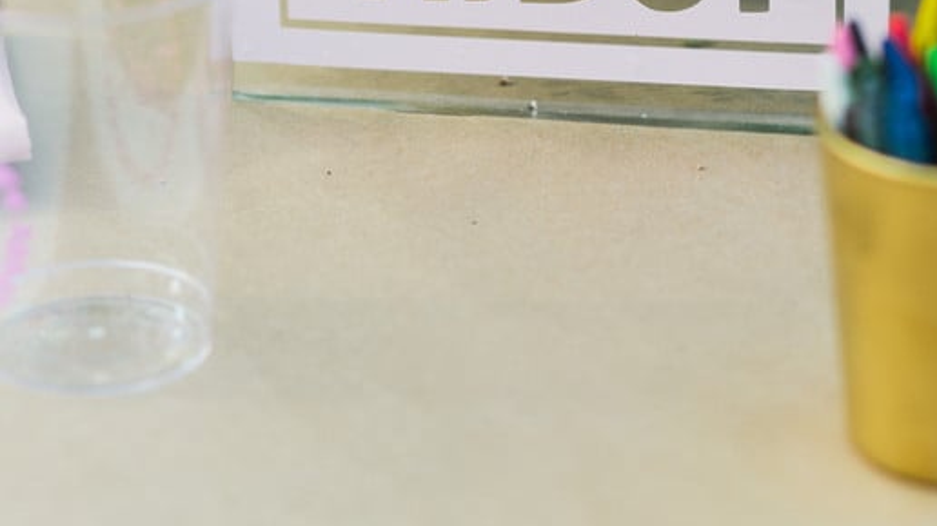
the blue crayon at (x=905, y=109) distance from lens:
72 cm
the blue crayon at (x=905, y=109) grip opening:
1 cm
